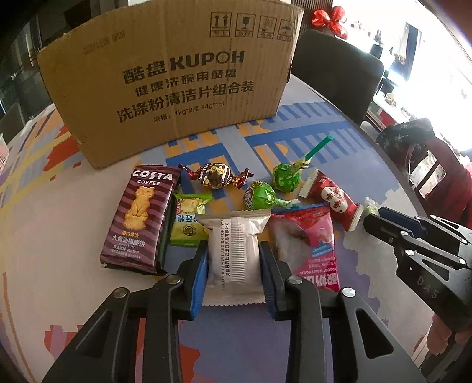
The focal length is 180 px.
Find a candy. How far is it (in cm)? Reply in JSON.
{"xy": [215, 176], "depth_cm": 14.2}
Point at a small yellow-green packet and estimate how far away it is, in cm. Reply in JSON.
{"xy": [189, 232], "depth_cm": 12.5}
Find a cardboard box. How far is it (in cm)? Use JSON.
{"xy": [143, 76], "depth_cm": 10.4}
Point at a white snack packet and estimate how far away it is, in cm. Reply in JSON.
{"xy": [233, 282], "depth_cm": 9.6}
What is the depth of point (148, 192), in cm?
13.0
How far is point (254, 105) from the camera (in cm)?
18.3
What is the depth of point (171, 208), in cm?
13.1
